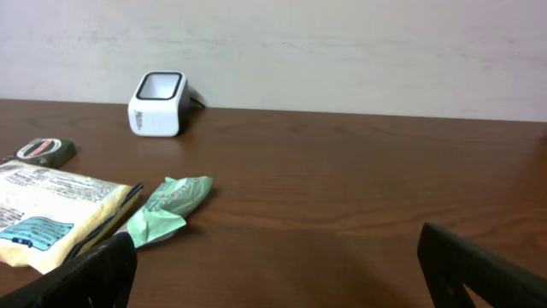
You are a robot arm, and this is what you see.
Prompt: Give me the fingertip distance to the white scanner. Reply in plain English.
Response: That's about 43 cm.

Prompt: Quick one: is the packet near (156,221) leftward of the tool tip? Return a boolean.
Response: True

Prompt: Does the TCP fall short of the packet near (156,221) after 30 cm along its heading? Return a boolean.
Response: False

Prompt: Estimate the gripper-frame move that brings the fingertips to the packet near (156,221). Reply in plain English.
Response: It's 11 cm left, 10 cm down and 14 cm forward in the gripper's frame.

